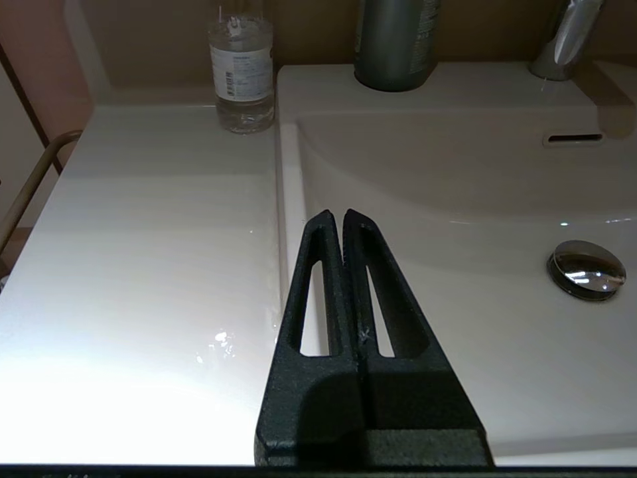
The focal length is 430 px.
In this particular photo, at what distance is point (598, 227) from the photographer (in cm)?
47.7

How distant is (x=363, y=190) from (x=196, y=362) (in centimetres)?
25.8

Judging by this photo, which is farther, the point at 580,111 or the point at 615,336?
the point at 580,111

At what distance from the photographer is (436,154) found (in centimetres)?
45.9

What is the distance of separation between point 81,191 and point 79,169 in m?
0.04

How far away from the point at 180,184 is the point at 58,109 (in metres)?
0.25

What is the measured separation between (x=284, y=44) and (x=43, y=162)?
29.8cm

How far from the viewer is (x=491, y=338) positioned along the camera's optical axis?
387mm

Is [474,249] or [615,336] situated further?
[474,249]

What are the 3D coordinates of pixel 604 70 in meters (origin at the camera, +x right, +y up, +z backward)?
(0.324, 0.191, -0.499)

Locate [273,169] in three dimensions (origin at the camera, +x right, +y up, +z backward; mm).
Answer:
(-48, 72, -452)

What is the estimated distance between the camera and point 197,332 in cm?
31.1

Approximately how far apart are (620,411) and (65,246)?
0.48 metres

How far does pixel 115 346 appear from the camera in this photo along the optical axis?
11.77 inches

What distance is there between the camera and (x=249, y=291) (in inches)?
13.35

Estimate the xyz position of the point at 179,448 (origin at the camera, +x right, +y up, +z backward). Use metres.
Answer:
(-0.084, -0.127, -0.253)

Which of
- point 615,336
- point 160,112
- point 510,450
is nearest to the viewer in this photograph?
point 510,450

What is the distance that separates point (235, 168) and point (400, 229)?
186 mm

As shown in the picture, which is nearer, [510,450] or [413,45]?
[510,450]

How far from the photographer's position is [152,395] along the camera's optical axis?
276 mm

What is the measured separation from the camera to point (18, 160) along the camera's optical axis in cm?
58.1

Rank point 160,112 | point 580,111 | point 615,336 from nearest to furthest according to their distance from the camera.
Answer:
point 615,336 → point 580,111 → point 160,112

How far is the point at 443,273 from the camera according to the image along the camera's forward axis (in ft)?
1.44
